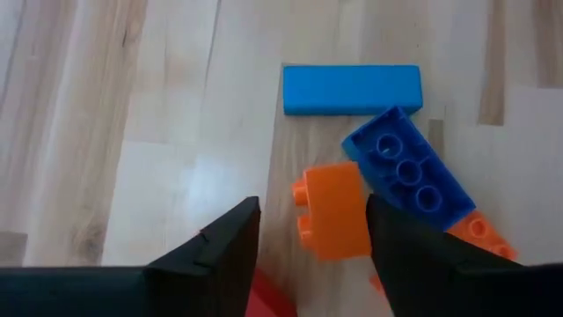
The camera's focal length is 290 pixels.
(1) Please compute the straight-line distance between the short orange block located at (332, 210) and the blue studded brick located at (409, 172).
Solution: approximately 6.5 cm
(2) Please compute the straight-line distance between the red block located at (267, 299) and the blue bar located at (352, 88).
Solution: approximately 11.3 cm
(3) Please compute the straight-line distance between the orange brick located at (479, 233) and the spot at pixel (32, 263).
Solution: approximately 23.5 cm
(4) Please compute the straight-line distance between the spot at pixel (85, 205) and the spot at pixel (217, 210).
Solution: approximately 7.5 cm
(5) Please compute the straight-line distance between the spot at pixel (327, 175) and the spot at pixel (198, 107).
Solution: approximately 10.1 cm
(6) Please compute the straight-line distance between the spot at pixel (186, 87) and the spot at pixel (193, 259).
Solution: approximately 13.0 cm
